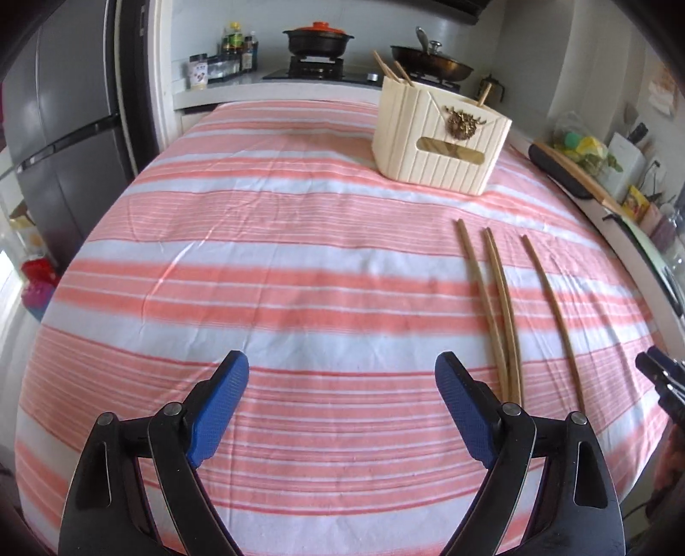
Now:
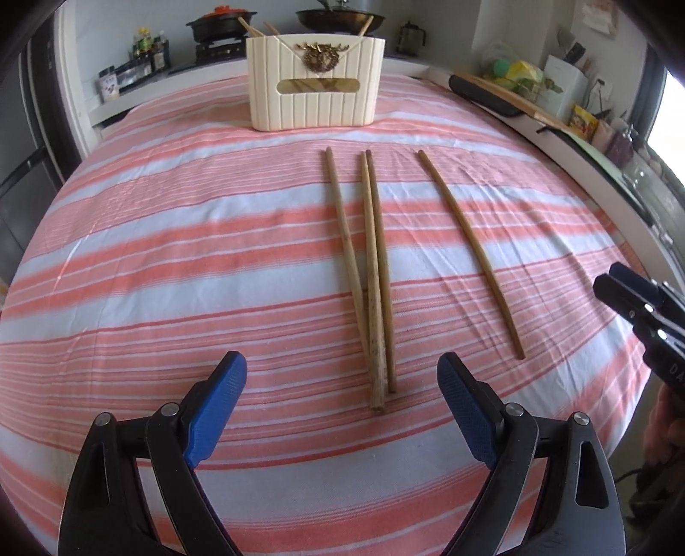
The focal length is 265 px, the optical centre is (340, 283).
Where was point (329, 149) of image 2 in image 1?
[460, 220]
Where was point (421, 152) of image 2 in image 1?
[525, 237]
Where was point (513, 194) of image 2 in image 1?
[585, 286]
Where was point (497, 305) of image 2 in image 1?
[574, 383]
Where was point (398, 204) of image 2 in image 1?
[516, 289]
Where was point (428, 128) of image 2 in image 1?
[524, 207]
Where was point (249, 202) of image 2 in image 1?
[404, 263]
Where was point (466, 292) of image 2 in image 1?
[558, 372]
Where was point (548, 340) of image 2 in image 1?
[599, 411]
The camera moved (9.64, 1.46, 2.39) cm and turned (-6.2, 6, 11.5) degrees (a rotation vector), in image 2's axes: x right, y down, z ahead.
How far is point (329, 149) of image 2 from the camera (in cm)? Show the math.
Same point in image 1: (460, 220)
Lens distortion: too large to triangulate
Depth: about 24.2 cm
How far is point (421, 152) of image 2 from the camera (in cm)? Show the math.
Same point in image 1: (525, 237)
Lens distortion: too large to triangulate
Depth: about 26.2 cm
